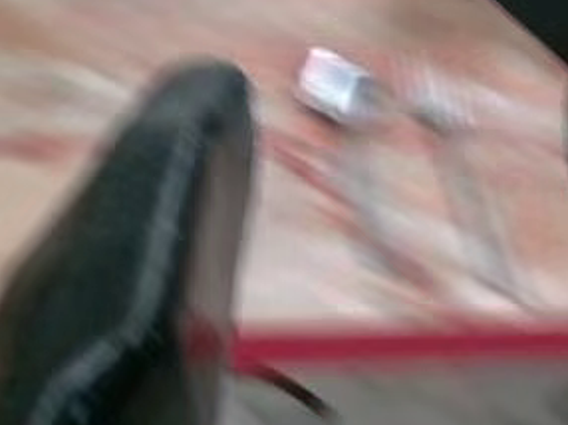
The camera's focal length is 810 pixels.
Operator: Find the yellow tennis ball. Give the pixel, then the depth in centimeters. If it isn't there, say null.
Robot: null
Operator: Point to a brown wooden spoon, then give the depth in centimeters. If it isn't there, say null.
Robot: null
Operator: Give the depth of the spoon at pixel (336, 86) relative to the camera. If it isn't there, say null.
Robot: Roughly 47.9 cm
